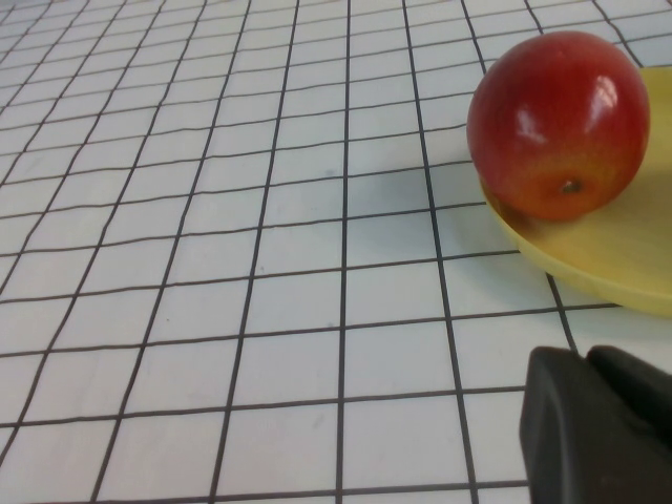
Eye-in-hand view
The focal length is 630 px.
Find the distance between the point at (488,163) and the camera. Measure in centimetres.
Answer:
I'd estimate 29.7 centimetres.
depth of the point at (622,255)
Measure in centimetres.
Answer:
Roughly 29.5 centimetres.
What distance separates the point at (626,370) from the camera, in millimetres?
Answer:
Looks like 100 millimetres.
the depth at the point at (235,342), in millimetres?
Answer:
300 millimetres.
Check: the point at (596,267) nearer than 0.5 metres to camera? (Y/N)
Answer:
Y
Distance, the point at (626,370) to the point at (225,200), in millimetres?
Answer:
About 313 millimetres.
